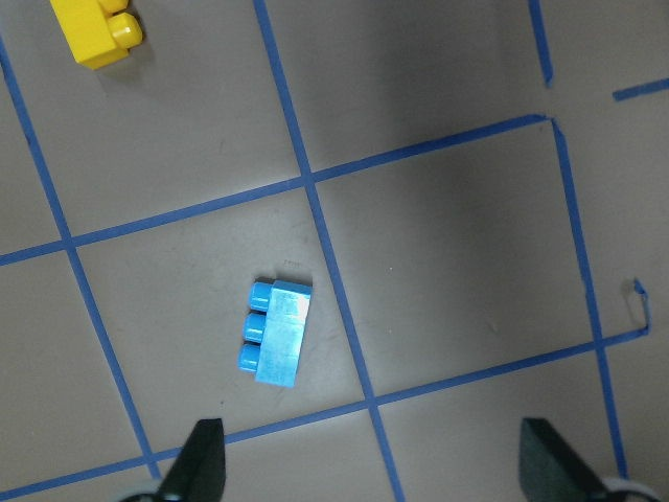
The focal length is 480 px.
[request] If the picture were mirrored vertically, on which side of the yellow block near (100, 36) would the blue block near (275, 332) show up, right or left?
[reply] Right
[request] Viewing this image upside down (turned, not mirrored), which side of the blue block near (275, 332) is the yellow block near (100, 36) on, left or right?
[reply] Right
